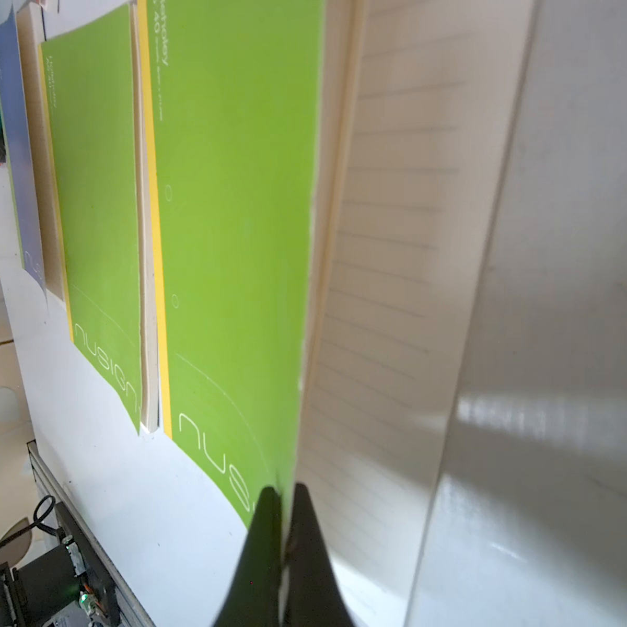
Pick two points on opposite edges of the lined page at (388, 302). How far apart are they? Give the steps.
Physical size ~ 3.8 cm
Edge pixels: (328, 292), (469, 316)
Apparent size = sqrt((469 - 328)**2 + (316 - 292)**2) = 143 px
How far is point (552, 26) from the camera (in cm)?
6.3
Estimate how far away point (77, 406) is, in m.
0.364
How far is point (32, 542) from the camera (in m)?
0.584
